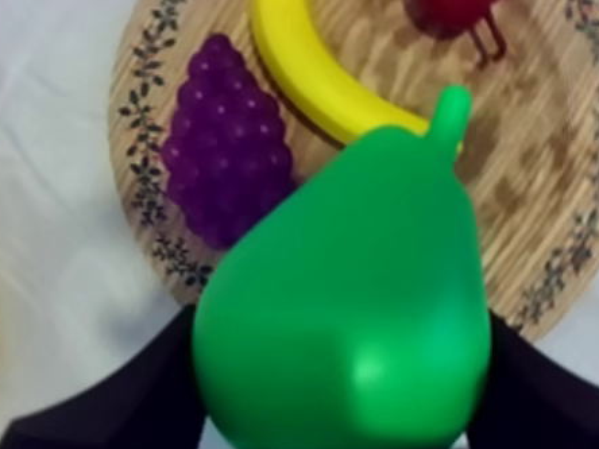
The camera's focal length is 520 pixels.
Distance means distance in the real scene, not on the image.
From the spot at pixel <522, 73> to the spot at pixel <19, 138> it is 33.8 cm.
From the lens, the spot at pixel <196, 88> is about 27.3 cm away.
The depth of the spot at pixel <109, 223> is 32.7 cm.
